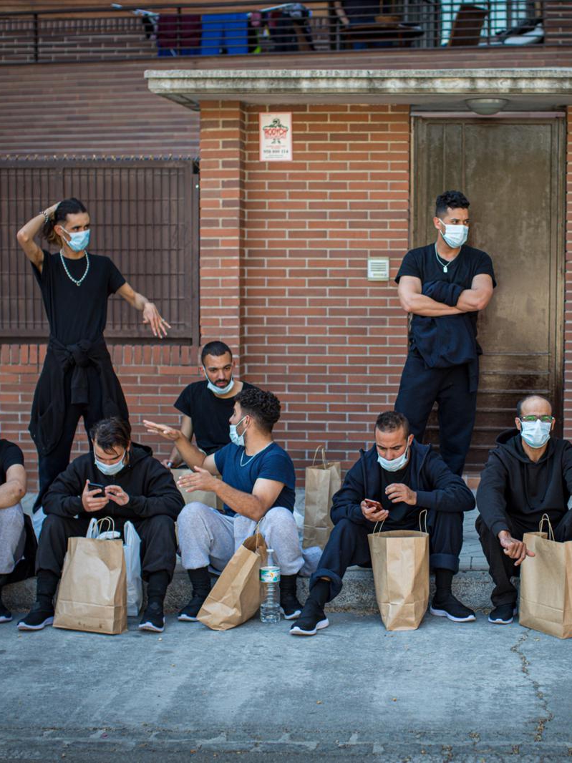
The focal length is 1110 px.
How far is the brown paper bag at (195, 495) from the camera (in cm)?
657.4
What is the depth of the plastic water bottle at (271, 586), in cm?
589.1
